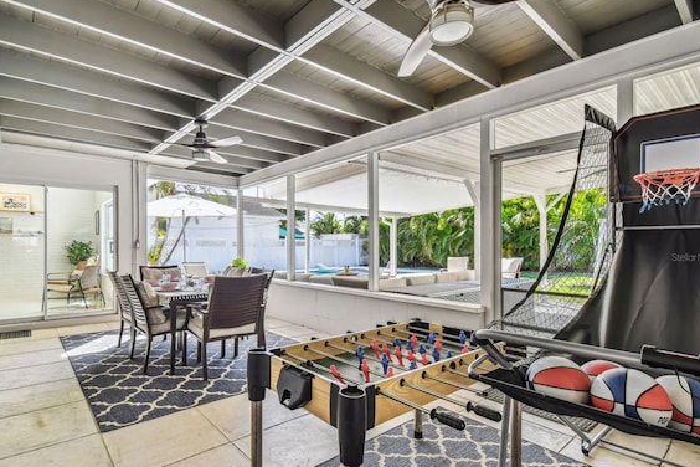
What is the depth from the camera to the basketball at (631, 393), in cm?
120.4
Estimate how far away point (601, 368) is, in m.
1.472
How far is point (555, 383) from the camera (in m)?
1.323
